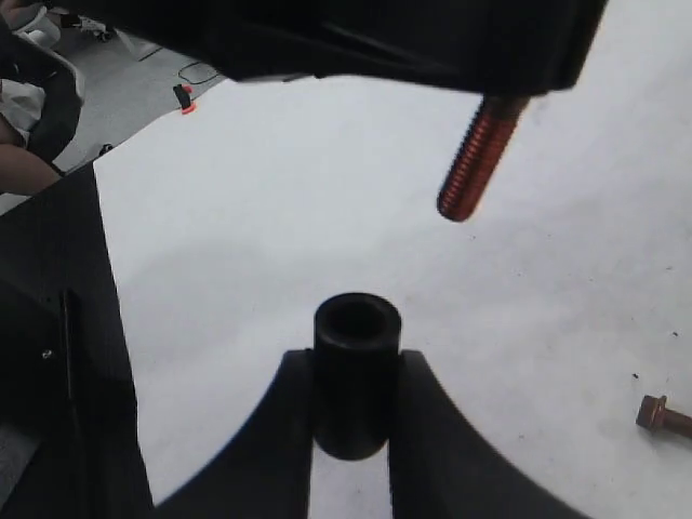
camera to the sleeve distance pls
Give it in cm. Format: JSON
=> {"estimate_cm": 10.9}
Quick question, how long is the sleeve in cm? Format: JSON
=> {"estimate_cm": 3.7}
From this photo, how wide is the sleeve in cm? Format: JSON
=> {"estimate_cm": 1.7}
